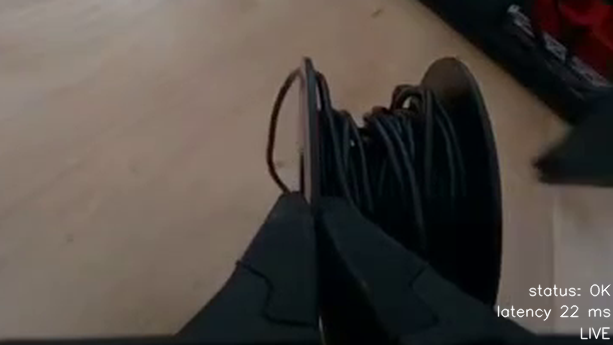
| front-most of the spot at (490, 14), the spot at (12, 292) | The spot at (12, 292) |
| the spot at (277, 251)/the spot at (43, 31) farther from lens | The spot at (43, 31) |
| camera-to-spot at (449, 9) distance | 0.514 m |
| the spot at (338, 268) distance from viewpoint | 0.082 m |
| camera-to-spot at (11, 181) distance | 0.153 m |
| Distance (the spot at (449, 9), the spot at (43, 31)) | 0.403 m |
